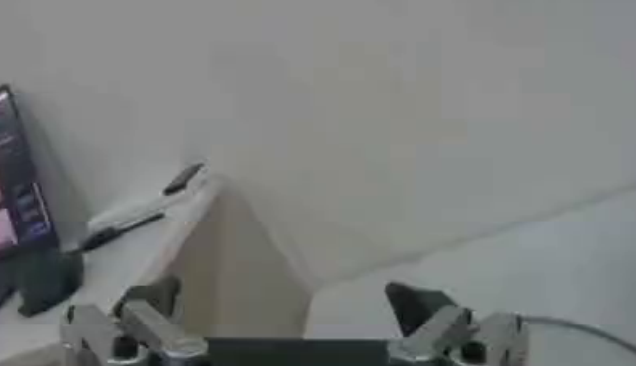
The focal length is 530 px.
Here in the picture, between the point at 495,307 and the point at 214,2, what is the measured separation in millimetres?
501

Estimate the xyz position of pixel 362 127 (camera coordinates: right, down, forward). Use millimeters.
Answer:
(56, -74, 709)

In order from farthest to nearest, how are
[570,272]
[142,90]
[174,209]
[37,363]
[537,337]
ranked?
[142,90], [174,209], [570,272], [537,337], [37,363]

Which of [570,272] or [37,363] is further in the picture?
[570,272]

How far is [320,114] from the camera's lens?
0.711 meters

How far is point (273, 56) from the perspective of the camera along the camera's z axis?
696 millimetres

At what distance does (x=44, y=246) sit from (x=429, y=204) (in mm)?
554

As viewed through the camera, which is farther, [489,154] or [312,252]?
[312,252]

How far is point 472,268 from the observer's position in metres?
0.670

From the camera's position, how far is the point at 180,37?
70.4 centimetres

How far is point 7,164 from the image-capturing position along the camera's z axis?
0.759 meters

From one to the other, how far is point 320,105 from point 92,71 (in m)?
0.335

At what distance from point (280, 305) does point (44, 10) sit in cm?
55.3

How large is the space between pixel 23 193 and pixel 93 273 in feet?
0.944

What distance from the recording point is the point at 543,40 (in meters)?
0.650

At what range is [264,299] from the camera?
2.624ft

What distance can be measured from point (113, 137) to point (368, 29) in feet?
1.306

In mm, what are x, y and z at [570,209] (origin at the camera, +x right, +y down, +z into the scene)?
(315, 32, 701)

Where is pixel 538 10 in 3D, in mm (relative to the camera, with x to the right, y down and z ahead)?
(256, -203, 641)

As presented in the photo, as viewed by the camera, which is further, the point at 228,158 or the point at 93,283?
the point at 228,158

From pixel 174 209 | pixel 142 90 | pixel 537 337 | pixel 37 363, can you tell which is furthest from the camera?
pixel 142 90

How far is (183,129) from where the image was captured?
742 millimetres

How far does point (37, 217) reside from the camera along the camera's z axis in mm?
749
